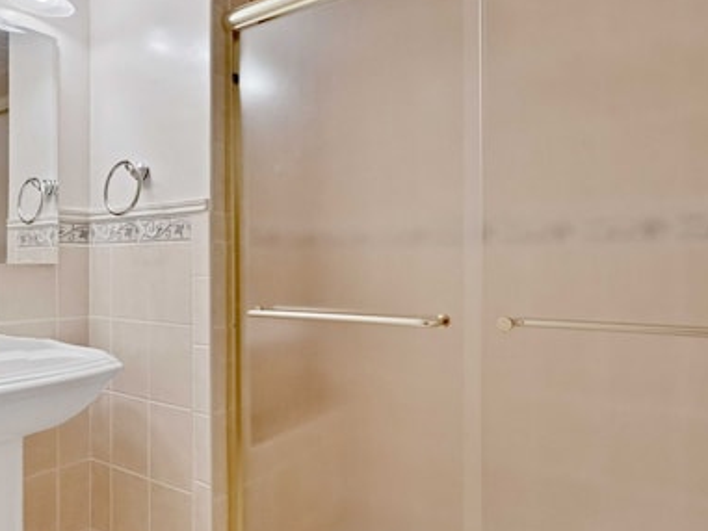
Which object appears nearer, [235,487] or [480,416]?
[480,416]

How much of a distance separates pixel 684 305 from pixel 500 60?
631 millimetres

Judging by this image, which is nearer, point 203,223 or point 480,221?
point 480,221

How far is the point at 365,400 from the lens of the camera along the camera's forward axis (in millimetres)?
1288

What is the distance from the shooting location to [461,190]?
3.95ft

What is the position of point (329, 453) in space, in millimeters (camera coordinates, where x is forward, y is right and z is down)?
(1323, -70, 511)

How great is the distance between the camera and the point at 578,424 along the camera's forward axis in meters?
1.09

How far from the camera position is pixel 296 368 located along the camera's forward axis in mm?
1393

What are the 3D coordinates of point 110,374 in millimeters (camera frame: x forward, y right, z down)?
(1167, -604, 270)

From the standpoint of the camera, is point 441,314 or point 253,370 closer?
point 441,314

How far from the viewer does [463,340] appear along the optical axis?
1.19 meters

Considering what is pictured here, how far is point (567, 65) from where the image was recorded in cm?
113

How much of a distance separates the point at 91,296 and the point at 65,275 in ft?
0.36

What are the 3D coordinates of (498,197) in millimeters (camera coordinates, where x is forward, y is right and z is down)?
(1168, 315, -147)

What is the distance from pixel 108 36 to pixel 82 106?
0.81 ft

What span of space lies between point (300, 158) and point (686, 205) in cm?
88

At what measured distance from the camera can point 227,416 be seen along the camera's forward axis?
143 cm

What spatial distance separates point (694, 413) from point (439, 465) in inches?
20.4

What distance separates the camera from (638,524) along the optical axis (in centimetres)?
104

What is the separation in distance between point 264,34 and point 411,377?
1044 millimetres

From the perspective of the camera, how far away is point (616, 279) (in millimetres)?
1073
